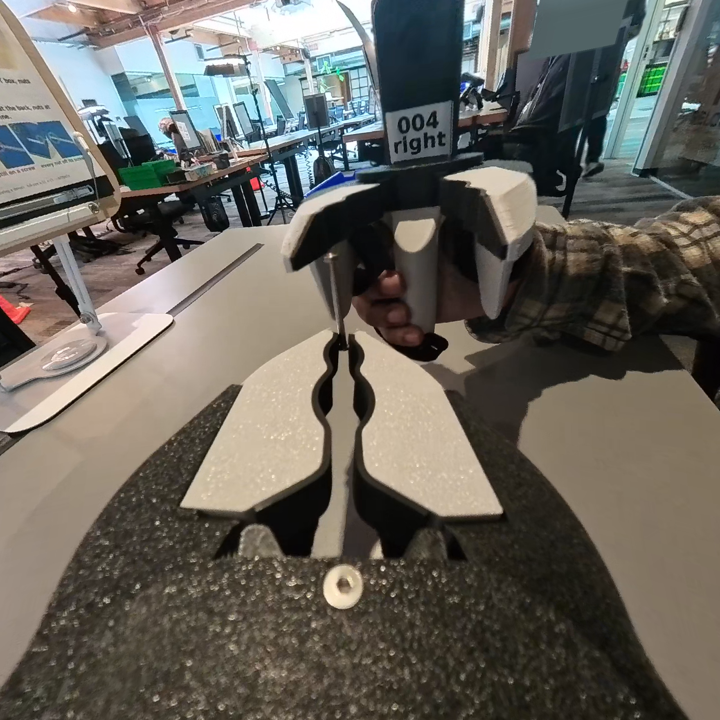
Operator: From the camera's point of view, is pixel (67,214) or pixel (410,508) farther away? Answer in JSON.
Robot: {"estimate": "pixel (67,214)"}
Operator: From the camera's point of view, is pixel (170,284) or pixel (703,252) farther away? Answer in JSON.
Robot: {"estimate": "pixel (170,284)"}
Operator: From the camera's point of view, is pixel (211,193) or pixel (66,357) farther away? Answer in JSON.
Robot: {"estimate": "pixel (211,193)"}
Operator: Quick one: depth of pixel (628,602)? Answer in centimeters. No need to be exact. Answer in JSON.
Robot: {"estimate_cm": 17}
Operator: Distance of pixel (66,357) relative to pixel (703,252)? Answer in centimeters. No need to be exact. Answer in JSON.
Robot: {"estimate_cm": 65}
